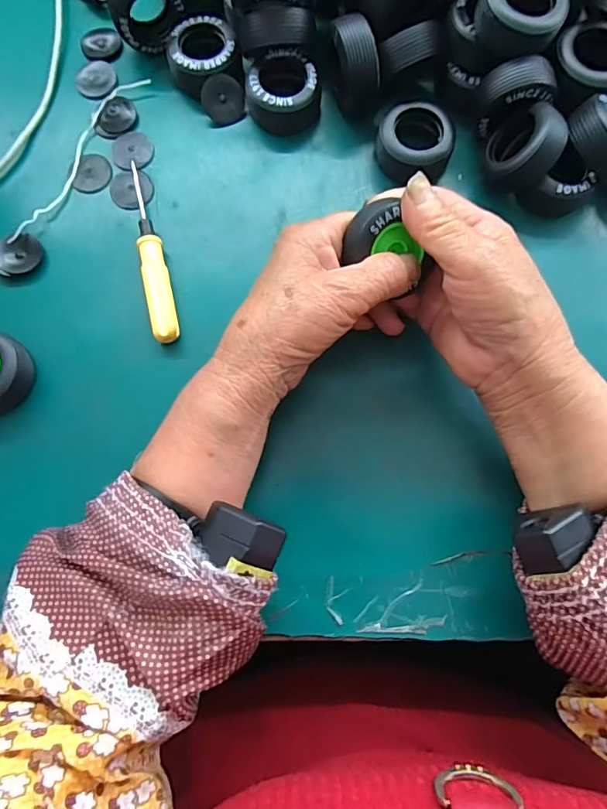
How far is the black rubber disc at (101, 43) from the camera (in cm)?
33.6
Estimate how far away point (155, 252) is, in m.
0.289
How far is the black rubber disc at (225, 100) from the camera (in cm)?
31.5
